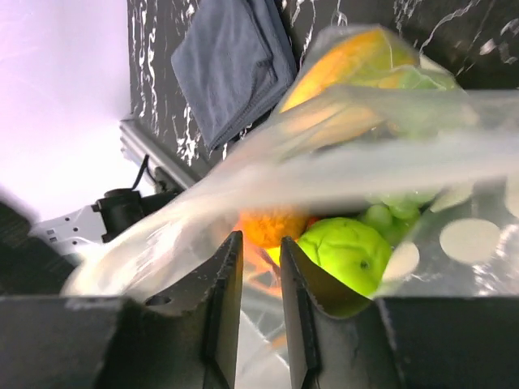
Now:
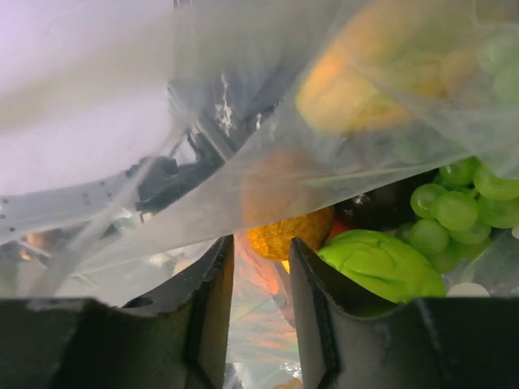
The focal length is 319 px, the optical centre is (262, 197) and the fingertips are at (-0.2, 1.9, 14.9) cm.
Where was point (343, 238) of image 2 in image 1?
[319, 225]
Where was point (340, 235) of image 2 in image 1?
[317, 222]
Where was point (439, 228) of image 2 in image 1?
[384, 209]
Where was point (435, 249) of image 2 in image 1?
[384, 225]
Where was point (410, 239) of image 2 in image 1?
[367, 221]
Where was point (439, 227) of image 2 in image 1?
[384, 208]
